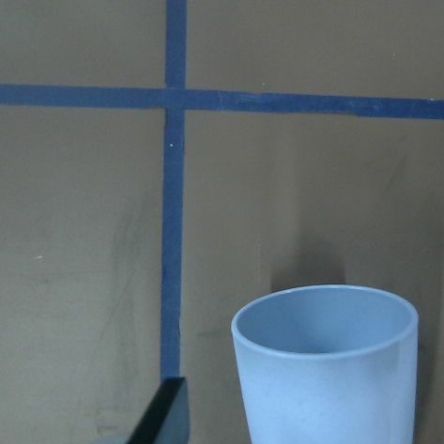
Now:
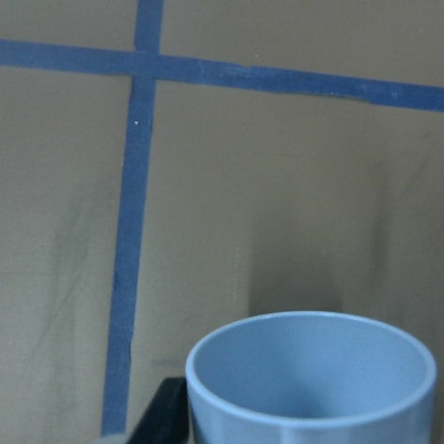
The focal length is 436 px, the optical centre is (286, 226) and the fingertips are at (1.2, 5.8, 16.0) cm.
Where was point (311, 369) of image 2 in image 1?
[323, 329]
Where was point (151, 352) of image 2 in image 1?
[196, 327]
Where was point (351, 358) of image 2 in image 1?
[355, 319]
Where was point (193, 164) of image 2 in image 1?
[219, 175]
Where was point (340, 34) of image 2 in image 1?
[329, 62]
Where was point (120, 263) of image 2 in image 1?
[166, 258]
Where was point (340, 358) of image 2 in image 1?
[346, 320]
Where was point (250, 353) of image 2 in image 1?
[275, 321]
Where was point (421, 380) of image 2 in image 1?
[405, 325]
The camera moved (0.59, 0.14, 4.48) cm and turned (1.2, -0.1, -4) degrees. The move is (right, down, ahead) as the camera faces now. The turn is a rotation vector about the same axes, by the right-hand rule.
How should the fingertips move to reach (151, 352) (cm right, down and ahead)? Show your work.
Same point in image 1: (196, 327)
Lens distortion: small
Without the rotation = (196, 327) rotated by (-1.2, 0.1, 4) degrees = (189, 330)
Shift in x = 189 - 151 = 38 px
Pixels from centre = 189 - 286 = -97 px
Depth = (focal length × move right - pixels from centre × move ahead) / shift = (436 × 0.59 - (-97) × 4.48) / 38 = (257.24 - (-434.56)) / 38 = 691.8 / 38 = 18.2 cm
Right of the camera = (x - centre x) × depth / focal length = (151 - 286) × 18.2 / 436 = -5.6 cm
Down from the camera = (y - centre y) × depth / focal length = (352 - 226) × 18.2 / 436 = 5.3 cm
From the fingertips = (right, down, depth) - fingertips = (-5.6, 5.3, 18.2) - (1.2, 5.8, 16.0) = (-6.8, -0.5, 2.2) cm
If I closed now, would that point be between the fingertips? no
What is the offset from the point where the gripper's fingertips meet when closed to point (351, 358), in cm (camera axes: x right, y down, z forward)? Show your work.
Same point in image 1: (355, 319)
Lens distortion: small
Without the rotation = (355, 319) rotated by (-1.2, 0.1, 4) degrees = (349, 333)
Shift in y = 333 - 358 = -25 px
Pixels from centre = 333 - 226 = 107 px
Depth = (focal length × move down - pixels from centre × move ahead) / shift = (436 × 0.14 - 107 × 4.48) / (-25) = (61.04 - 479.36) / (-25) = -418.32 / (-25) = 16.7 cm
Right of the camera = (x - centre x) × depth / focal length = (351 - 286) × 16.7 / 436 = 2.5 cm
Down from the camera = (y - centre y) × depth / focal length = (358 - 226) × 16.7 / 436 = 5.1 cm
From the fingertips = (right, down, depth) - fingertips = (2.5, 5.1, 16.7) - (1.2, 5.8, 16.0) = (1.3, -0.7, 0.7) cm
If I closed now, would that point be between the fingertips? maybe
